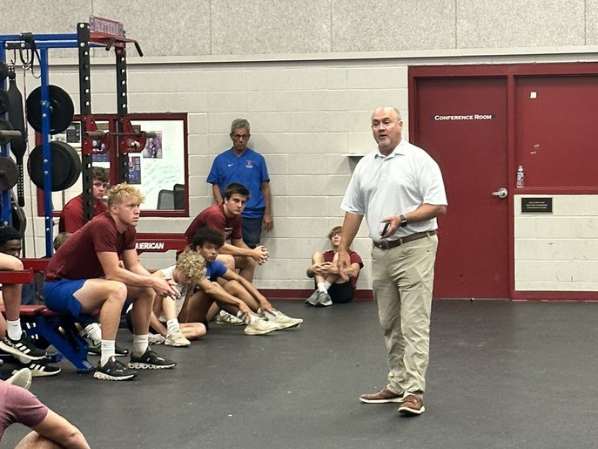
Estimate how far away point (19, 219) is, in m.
9.055
